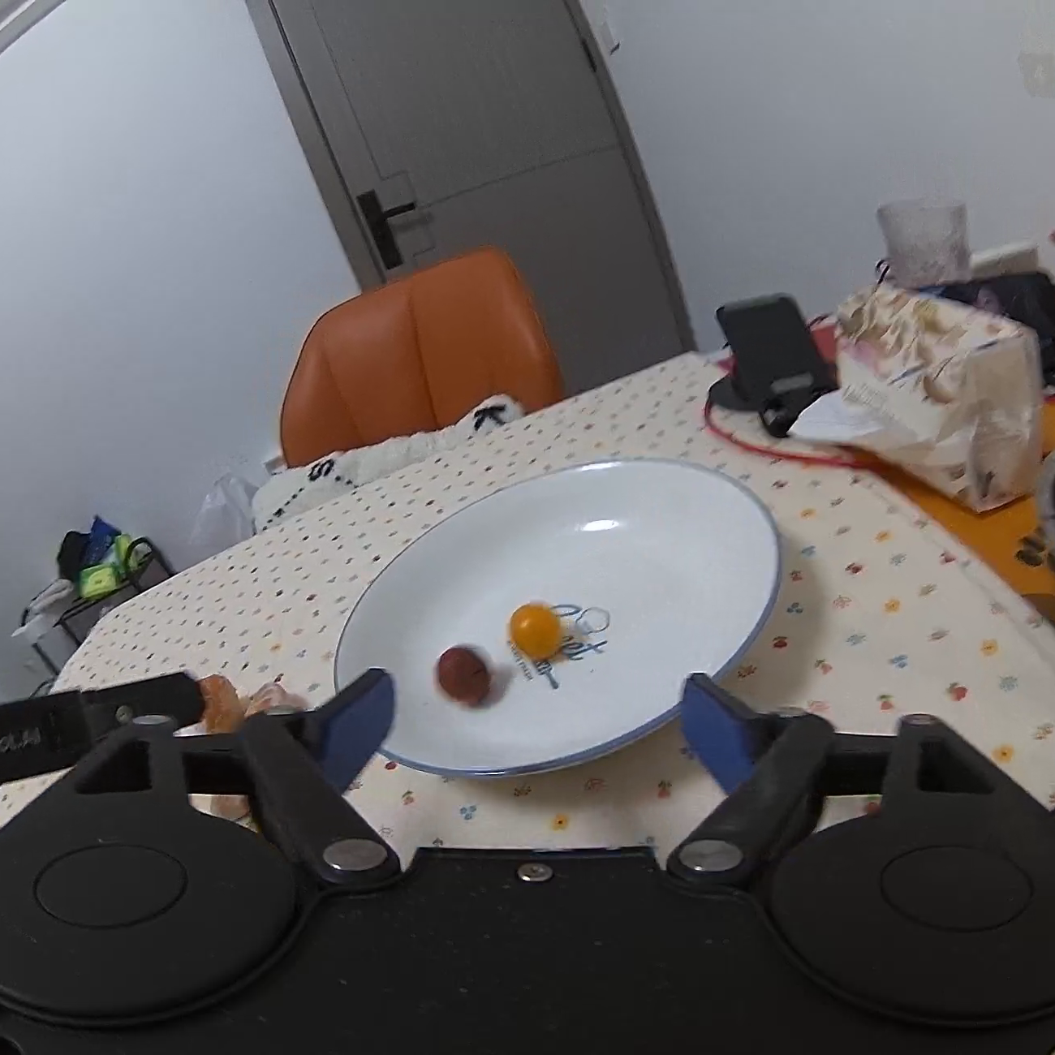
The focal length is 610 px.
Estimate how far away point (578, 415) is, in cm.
52.6
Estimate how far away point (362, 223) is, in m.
1.477
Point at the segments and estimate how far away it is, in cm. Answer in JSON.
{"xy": [224, 702], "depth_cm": 29.9}
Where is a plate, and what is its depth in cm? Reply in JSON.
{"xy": [598, 553], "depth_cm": 32.2}
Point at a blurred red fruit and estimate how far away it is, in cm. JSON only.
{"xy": [464, 673], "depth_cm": 26.1}
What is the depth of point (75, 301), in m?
1.365
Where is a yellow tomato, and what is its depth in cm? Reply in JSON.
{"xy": [534, 627], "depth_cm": 26.9}
